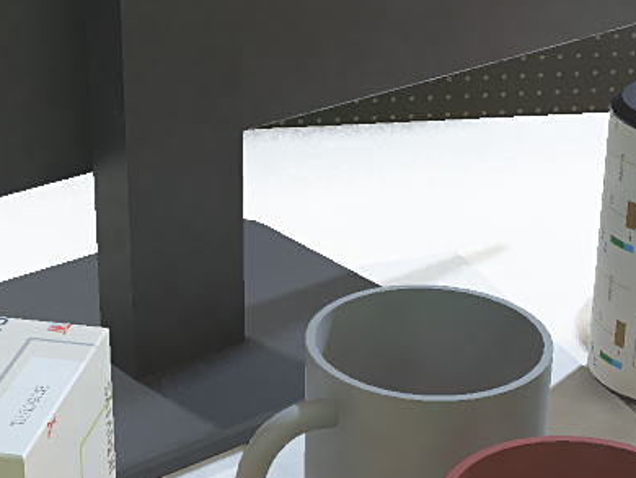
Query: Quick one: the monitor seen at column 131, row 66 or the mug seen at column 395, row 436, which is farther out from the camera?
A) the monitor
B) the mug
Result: A
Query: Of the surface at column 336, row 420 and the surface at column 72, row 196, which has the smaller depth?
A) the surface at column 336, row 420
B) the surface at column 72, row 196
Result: A
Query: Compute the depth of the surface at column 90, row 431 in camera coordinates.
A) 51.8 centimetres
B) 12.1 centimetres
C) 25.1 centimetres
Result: A
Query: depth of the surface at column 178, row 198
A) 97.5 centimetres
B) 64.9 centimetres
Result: B
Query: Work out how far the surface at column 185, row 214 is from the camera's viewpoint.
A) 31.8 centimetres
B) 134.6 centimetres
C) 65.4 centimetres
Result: C
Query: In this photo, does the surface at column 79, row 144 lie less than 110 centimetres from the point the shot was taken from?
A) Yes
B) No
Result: A
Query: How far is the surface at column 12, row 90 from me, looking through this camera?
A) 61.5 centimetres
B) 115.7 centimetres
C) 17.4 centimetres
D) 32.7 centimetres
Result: A
